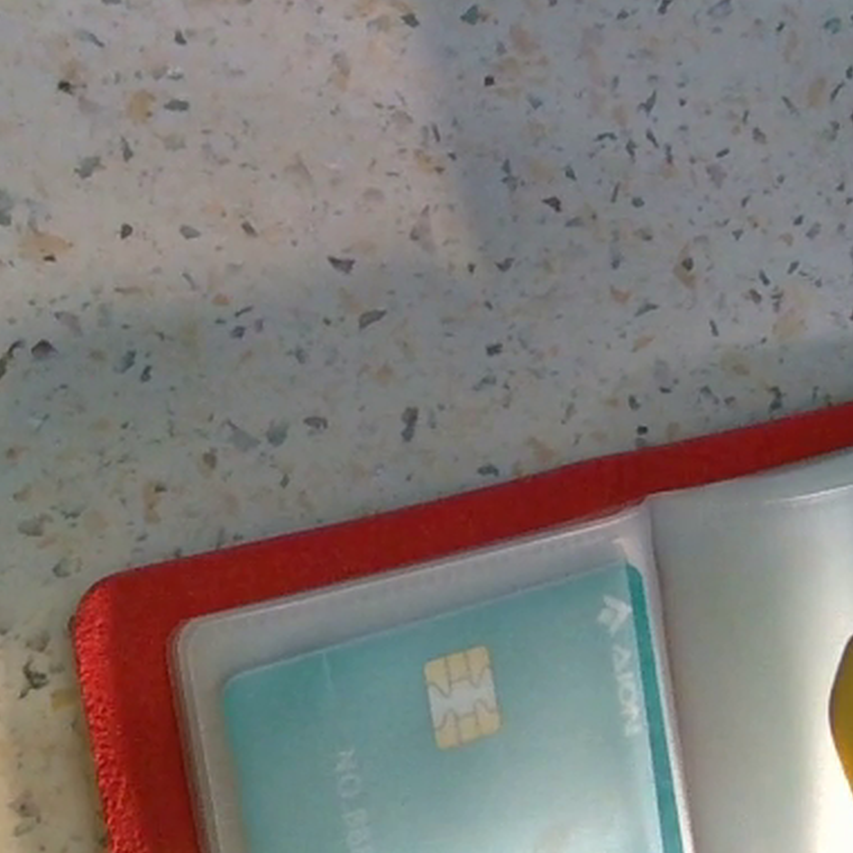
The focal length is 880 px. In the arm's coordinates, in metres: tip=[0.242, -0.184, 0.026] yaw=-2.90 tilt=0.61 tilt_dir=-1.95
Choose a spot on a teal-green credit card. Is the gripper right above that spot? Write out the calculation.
Teal-green credit card: pixel (472, 750)
Going straight down, the gripper lands at: (374, 656)
Gap right in the picture ≈ 0.012 m
Gap up in the picture ≈ -0.012 m
Picture right, in the arm's axes = (cos(yaw), sin(yaw)) = (cos(-2.90), sin(-2.90)) = (-0.971, -0.239)
Picture up, in the arm's axes = (-sin(yaw), cos(yaw)) = (0.239, -0.971)
Move = gap right × picture right + gap up × picture up = 0.012 × (-0.971, -0.239) + (-0.012) × (0.239, -0.971) = (-0.015, 0.009) m
New position = tip + move = (0.242, -0.184) + (-0.015, 0.009) = (0.227, -0.175) m
Length of the move = √((-0.015)² + 0.009²) = 0.017 m
Lined up (within 0.02 m)? 0.017 < 0.02, so yes
